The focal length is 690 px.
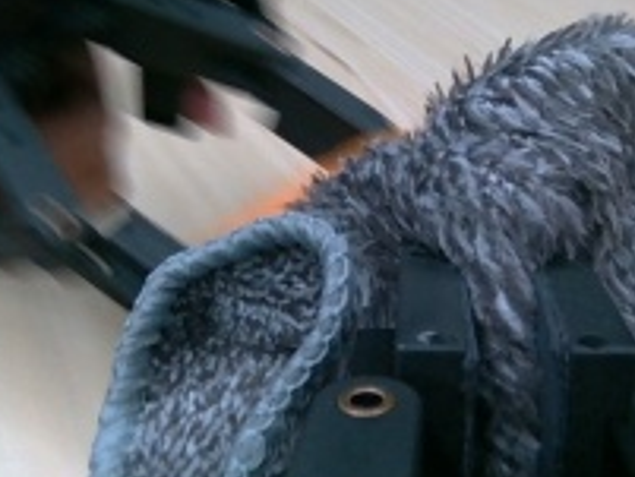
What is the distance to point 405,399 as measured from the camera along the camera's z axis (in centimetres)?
6.7

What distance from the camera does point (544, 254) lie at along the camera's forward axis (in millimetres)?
88

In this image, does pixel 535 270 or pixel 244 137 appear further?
pixel 244 137

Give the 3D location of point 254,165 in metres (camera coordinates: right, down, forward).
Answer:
(-0.031, -0.038, 0.365)

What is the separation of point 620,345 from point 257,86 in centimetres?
14.0

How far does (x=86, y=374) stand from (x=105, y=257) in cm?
13.7

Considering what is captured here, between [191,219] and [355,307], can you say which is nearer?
[355,307]

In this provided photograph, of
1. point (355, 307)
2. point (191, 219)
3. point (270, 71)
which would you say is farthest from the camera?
point (191, 219)

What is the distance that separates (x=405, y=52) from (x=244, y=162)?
0.481ft

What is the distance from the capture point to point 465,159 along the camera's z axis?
92 mm

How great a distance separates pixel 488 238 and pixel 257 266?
37 mm

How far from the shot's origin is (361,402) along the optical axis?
0.229 ft

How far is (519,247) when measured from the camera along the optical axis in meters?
0.088

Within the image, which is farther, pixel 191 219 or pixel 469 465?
pixel 191 219

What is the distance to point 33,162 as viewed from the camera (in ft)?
0.511

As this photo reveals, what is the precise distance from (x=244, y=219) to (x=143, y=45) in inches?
6.02

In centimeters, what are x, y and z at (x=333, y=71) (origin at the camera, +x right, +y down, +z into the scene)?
(1.1, -10.5, 43.4)

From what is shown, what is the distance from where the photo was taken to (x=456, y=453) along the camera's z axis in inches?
2.87

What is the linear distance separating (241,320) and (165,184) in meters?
0.264

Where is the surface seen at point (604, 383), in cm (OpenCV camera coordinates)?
(3.0, 1.5, 6.8)

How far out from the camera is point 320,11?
19.70 inches

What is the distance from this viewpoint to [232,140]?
15.14 inches

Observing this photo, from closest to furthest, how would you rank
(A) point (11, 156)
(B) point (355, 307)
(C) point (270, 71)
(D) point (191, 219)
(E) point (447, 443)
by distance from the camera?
(E) point (447, 443) < (B) point (355, 307) < (A) point (11, 156) < (C) point (270, 71) < (D) point (191, 219)
